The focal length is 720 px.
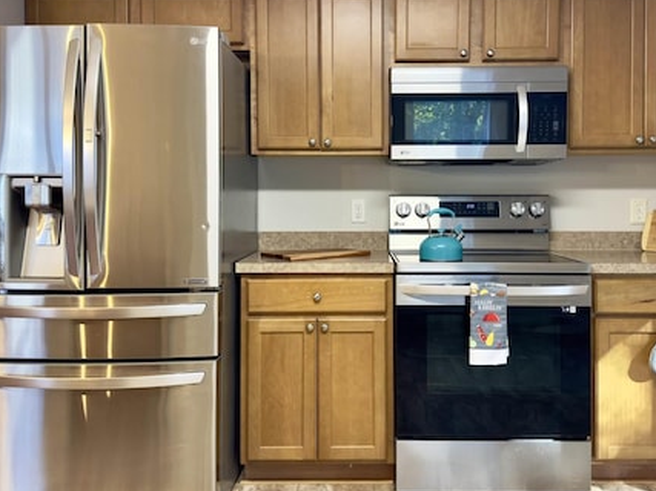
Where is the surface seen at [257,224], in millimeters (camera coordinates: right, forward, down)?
(-334, 3418, -101)

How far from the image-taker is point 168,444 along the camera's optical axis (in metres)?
2.55

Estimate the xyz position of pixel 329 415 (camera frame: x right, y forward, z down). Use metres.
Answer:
(0.01, 2.84, 0.66)

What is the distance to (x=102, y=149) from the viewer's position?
95.9 inches

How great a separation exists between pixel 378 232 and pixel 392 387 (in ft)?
2.75

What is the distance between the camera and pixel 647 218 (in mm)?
3301

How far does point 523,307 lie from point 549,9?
4.20ft

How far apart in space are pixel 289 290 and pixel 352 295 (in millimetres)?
246

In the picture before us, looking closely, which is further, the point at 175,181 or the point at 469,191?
the point at 469,191

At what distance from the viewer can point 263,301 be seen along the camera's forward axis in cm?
282

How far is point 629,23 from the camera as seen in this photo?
9.67ft

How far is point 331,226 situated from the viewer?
342 centimetres

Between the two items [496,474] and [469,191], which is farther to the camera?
[469,191]

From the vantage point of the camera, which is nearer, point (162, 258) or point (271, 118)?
point (162, 258)

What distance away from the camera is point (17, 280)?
252 centimetres

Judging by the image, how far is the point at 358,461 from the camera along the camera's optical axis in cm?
285

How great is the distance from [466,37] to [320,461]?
1.84m

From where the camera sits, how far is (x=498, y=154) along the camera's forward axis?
297 cm

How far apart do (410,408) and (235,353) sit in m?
0.72

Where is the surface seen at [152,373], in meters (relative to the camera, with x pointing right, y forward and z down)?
(-0.60, 2.51, 0.44)

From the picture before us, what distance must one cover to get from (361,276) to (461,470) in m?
0.83
